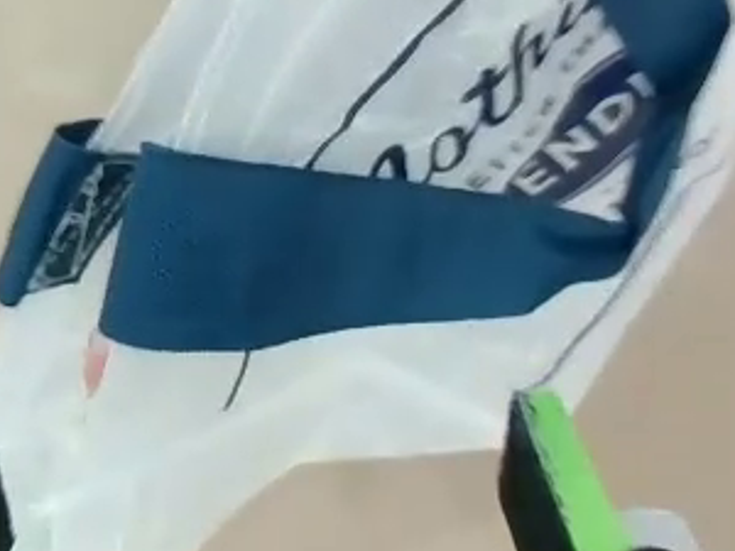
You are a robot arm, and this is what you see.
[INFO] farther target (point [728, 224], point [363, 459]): Point [363, 459].
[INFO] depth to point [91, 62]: 521mm.
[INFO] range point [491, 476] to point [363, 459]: 64mm.
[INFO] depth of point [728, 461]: 377mm.
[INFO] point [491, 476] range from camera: 421mm.
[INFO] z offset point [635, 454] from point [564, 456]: 275mm.
